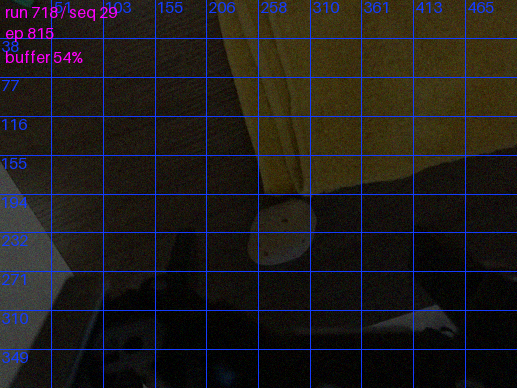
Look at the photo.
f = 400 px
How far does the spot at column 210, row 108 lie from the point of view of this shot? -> around 26.9 cm
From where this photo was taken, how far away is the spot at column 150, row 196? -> around 29.2 cm
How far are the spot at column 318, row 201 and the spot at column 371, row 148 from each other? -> around 5.5 cm
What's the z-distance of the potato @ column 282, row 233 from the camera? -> around 28.8 cm
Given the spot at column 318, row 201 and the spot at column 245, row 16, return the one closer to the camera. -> the spot at column 245, row 16
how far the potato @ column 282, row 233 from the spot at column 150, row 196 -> around 10.1 cm
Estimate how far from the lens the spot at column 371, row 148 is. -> around 26.7 cm
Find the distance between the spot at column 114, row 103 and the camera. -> around 26.6 cm
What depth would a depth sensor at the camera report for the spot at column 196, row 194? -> around 29.2 cm
